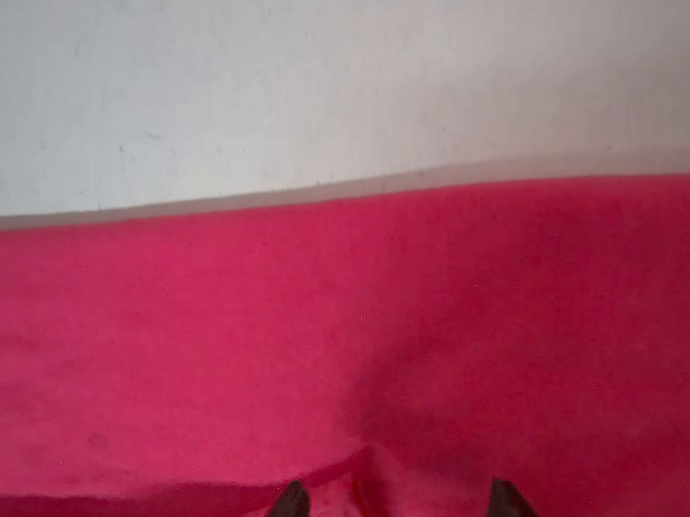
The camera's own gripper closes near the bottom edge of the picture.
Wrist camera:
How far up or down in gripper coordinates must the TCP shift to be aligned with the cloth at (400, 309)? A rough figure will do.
0.03 m up
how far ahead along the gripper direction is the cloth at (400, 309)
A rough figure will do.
0.03 m
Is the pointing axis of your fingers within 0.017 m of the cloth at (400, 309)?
Nope
